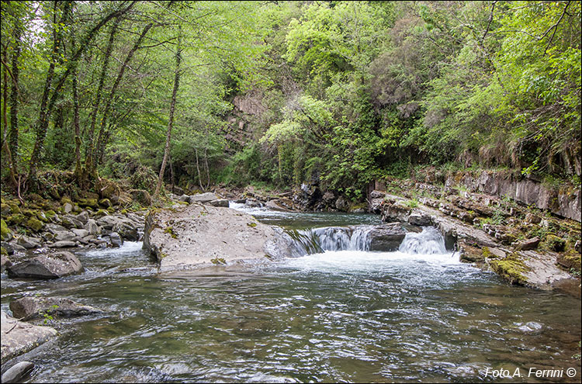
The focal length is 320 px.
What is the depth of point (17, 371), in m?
2.975
